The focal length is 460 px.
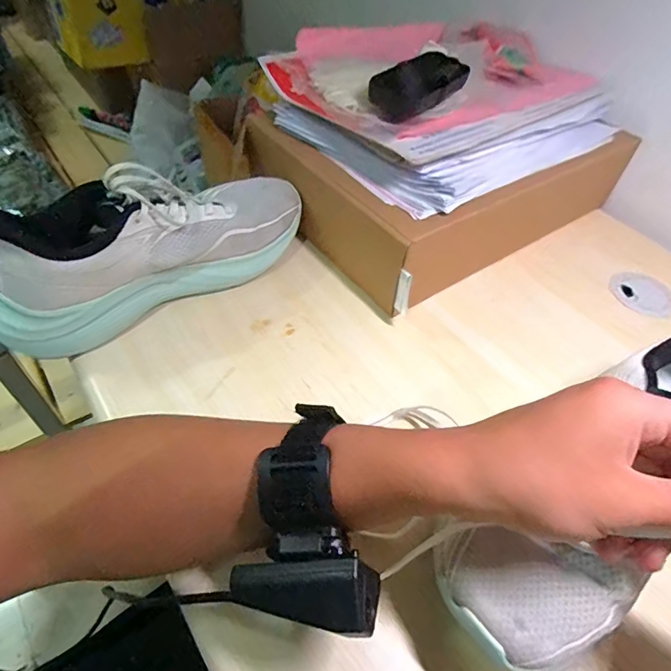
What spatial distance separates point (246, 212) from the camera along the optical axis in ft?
1.340

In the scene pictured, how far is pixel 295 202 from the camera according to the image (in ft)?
1.465

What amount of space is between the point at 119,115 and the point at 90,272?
3.706 ft

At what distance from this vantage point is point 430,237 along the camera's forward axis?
0.375 meters

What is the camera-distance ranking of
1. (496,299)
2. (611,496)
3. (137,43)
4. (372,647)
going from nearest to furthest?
1. (611,496)
2. (372,647)
3. (496,299)
4. (137,43)

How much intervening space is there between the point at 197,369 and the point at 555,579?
0.279 metres

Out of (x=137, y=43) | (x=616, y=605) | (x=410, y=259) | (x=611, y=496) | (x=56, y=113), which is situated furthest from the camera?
(x=56, y=113)

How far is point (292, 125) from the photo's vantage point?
0.462 meters

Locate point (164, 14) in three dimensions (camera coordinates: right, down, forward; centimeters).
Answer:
(-37.2, -69.8, 100.1)

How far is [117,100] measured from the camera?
140.8cm

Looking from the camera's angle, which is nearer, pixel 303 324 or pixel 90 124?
pixel 303 324

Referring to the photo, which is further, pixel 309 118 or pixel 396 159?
pixel 309 118

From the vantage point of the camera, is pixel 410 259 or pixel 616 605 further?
pixel 410 259

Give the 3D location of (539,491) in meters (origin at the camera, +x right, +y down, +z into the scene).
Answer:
(0.086, 0.066, 0.193)

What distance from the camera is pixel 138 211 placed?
342 mm

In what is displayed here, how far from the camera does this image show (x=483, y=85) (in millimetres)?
478

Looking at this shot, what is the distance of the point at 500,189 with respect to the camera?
416 millimetres

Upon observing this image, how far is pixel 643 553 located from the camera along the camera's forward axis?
21.7cm

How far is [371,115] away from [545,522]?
37.4cm

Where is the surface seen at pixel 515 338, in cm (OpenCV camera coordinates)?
(15.7, 0.3, 40.3)

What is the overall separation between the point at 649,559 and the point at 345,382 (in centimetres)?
22.0

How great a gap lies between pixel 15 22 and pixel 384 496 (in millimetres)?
2115

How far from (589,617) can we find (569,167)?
1.261 feet
